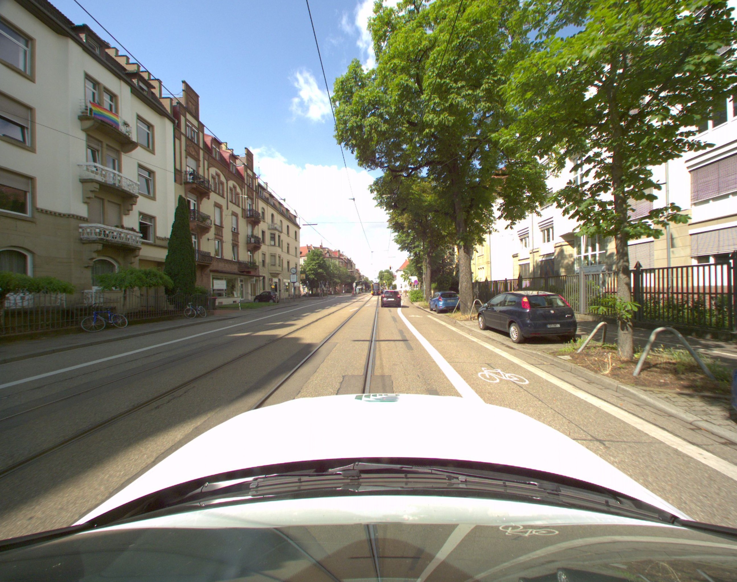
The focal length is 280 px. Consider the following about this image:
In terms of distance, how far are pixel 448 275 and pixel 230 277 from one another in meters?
29.3

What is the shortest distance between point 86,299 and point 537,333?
22651 mm

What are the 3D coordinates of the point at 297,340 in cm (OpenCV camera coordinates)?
(-235, 156, 855)

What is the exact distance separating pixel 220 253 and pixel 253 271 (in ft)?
19.5

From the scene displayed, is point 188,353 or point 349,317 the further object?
point 349,317

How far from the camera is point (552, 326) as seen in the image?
24.6 feet

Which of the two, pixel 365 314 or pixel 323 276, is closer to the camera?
pixel 365 314

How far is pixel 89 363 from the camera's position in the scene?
20.6ft

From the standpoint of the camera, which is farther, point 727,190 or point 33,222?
point 33,222

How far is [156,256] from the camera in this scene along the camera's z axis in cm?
2121

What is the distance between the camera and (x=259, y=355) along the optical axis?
6.54 metres

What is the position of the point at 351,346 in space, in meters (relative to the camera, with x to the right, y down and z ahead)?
(-0.60, 1.51, 7.37)

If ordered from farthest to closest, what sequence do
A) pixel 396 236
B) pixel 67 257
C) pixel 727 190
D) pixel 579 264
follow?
1. pixel 396 236
2. pixel 579 264
3. pixel 67 257
4. pixel 727 190

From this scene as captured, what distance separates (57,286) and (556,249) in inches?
1184

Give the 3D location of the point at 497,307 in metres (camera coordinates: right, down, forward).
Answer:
(4.12, 0.60, 9.22)

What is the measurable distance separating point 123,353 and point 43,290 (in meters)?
6.64

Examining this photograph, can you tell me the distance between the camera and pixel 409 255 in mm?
34304

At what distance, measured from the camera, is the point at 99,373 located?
5.43 metres

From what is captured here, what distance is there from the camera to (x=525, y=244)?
28045 mm

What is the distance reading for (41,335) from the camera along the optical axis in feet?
30.0

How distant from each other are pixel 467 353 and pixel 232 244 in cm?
3337

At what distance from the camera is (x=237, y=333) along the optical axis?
34.3ft

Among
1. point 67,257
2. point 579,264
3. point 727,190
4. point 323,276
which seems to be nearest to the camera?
point 727,190
